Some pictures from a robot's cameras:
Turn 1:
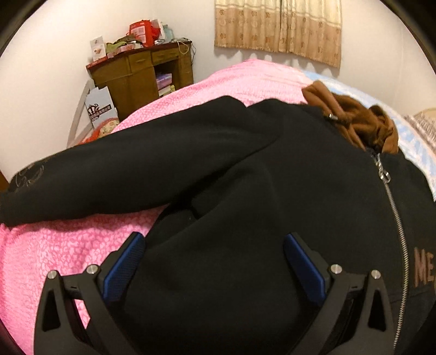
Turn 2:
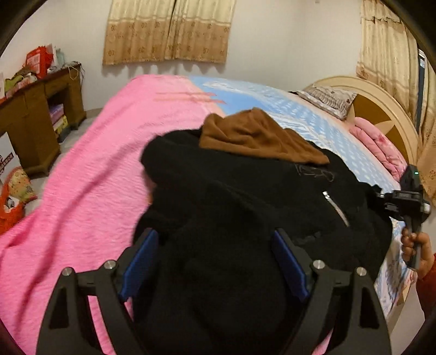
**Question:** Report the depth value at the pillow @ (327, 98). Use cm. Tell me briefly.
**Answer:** The depth of the pillow @ (327, 98) is 111.3 cm.

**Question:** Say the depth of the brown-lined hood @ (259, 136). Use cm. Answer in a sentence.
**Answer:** The z-distance from the camera to the brown-lined hood @ (259, 136) is 27.6 cm.

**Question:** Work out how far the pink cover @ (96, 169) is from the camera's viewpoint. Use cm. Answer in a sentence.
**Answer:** Measured from the camera, the pink cover @ (96, 169) is 21.4 cm away.

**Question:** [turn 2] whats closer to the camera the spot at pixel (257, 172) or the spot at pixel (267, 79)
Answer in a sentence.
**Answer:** Between the spot at pixel (257, 172) and the spot at pixel (267, 79), the one that comes first in depth is the spot at pixel (257, 172).

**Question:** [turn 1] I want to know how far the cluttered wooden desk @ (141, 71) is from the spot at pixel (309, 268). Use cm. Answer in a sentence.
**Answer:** Measured point to point, the cluttered wooden desk @ (141, 71) and the spot at pixel (309, 268) are 147.8 cm apart.

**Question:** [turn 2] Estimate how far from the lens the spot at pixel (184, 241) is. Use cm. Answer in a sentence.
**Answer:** The camera is separated from the spot at pixel (184, 241) by 12.2 cm.

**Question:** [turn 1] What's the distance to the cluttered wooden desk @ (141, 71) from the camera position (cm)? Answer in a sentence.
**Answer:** The cluttered wooden desk @ (141, 71) is at a depth of 101.5 cm.

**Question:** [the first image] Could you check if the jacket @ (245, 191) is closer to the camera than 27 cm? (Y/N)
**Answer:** Y

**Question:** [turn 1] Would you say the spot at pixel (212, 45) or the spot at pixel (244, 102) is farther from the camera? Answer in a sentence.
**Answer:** Looking at the spot at pixel (212, 45) and the spot at pixel (244, 102), the one further back is the spot at pixel (212, 45).

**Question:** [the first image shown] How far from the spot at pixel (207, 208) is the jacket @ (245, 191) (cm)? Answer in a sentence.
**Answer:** From the jacket @ (245, 191) to the spot at pixel (207, 208) it is 3.2 cm.

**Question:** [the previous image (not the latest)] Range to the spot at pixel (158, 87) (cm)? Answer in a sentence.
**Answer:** The distance between the lens and the spot at pixel (158, 87) is 132.7 cm.

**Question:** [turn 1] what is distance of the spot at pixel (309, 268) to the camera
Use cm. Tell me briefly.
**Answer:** The depth of the spot at pixel (309, 268) is 7.0 cm.

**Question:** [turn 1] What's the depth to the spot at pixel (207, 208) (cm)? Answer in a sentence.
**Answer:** Looking through the camera, the spot at pixel (207, 208) is about 13.1 cm away.

